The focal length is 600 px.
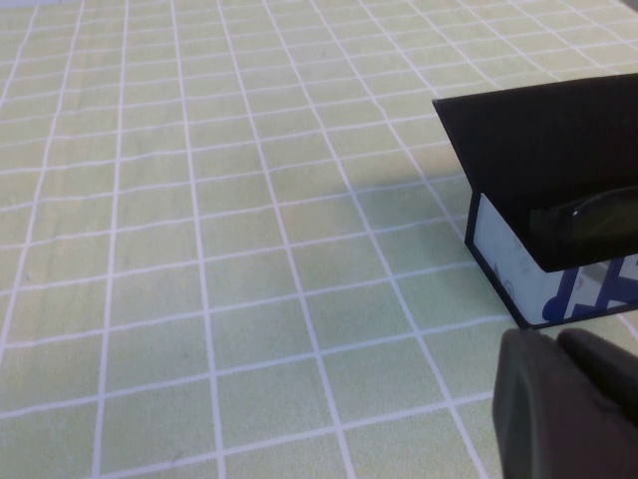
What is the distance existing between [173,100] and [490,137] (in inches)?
11.09

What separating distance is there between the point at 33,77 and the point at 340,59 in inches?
10.45

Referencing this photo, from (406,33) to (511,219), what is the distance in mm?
331

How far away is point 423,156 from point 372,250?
0.102m

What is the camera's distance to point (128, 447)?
9.57 inches

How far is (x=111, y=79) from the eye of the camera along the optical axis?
0.513 meters

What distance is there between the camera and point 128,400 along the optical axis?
0.854 ft

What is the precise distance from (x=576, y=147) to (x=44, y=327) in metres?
0.270

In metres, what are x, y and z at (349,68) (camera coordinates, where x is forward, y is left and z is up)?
(0.509, -0.029, 0.151)

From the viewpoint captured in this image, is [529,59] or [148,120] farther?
[529,59]

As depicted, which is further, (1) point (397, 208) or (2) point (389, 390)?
(1) point (397, 208)

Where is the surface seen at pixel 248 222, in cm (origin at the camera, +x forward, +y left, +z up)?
(35.4, 3.9, 1.5)

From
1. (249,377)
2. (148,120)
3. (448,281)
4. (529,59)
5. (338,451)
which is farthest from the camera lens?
(529,59)

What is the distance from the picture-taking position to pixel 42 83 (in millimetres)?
514

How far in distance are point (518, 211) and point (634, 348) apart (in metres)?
0.079

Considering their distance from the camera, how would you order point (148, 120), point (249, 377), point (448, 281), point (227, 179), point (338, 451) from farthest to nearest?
1. point (148, 120)
2. point (227, 179)
3. point (448, 281)
4. point (249, 377)
5. point (338, 451)

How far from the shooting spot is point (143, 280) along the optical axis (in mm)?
319

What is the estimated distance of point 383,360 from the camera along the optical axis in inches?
10.65

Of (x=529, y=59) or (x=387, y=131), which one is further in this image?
(x=529, y=59)

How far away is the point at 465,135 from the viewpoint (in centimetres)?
28.8

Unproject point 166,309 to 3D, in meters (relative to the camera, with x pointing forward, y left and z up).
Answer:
(0.301, 0.074, -0.031)

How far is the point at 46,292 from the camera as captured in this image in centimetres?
31.5

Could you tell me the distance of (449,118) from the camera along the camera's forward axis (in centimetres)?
28.9
